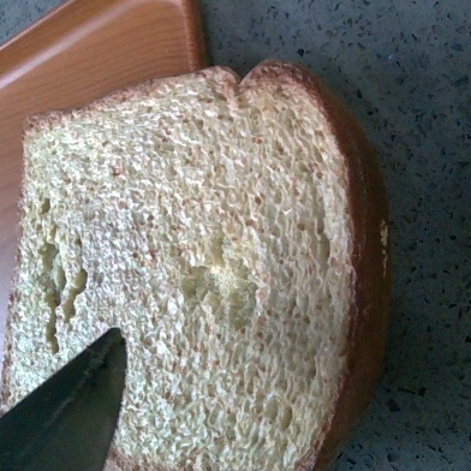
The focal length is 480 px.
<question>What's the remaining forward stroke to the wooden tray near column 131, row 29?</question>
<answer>131mm</answer>
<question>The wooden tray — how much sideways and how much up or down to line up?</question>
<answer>left by 61mm, up by 46mm</answer>
